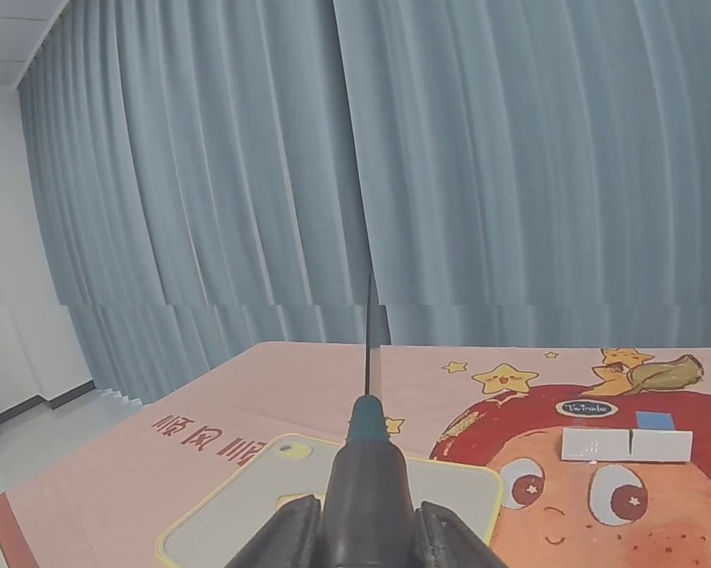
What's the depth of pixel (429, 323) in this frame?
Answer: Close to 110 cm.
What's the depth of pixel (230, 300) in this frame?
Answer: Close to 152 cm.
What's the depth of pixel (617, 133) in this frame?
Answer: Close to 73 cm.
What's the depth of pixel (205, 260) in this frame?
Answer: Close to 154 cm.
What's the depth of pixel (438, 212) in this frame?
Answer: Close to 98 cm.
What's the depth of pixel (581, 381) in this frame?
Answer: Close to 39 cm.
